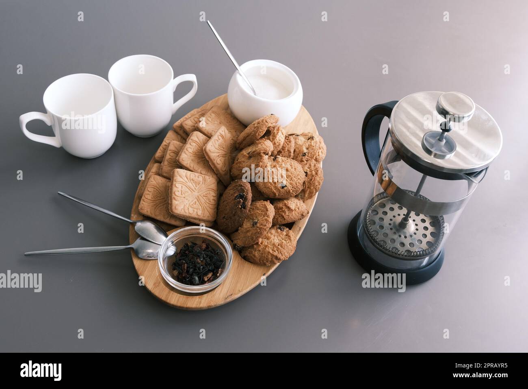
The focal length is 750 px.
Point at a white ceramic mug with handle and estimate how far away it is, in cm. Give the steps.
Pixel: (77, 115)
Edges: (20, 121), (114, 111)
Span in the image = sqrt((114 - 20)^2 + (121 - 111)^2) = 95 px
Actual span: about 11.0 cm
Depth = focal length * actual span / span in the image = 750 * 11.0 / 95 = 86.8 cm
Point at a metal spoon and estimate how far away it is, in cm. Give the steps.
Pixel: (137, 247)
Edges: (24, 253), (172, 252)
Span in the image = sqrt((172 - 24)^2 + (253 - 252)^2) = 148 px
Actual span: about 15.8 cm
Depth = focal length * actual span / span in the image = 750 * 15.8 / 148 = 80.1 cm
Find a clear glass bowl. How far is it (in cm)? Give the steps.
Pixel: (198, 239)
Edges: (158, 263), (230, 247)
Span in the image = sqrt((230 - 158)^2 + (263 - 247)^2) = 74 px
Actual span: about 7.9 cm
Depth = focal length * actual span / span in the image = 750 * 7.9 / 74 = 80.1 cm
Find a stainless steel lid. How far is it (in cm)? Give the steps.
Pixel: (445, 132)
Edges: (391, 117), (501, 147)
Span in the image = sqrt((501 - 391)^2 + (147 - 117)^2) = 114 px
Actual span: about 10.9 cm
Depth = focal length * actual span / span in the image = 750 * 10.9 / 114 = 71.7 cm
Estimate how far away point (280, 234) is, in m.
0.815
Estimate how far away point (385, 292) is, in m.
0.834
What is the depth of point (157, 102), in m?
0.880
